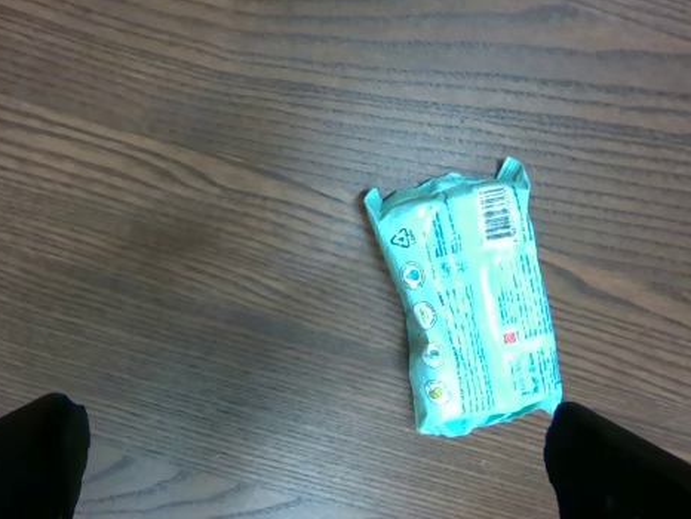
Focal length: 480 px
Is 'go right' good advice for getting the gripper to the teal packet at column 454, row 230, judging by the camera view?
A. yes B. no
Answer: A
If the teal packet at column 454, row 230 switched sides relative to the gripper, would it end up on the camera's right?
A. no B. yes
Answer: A
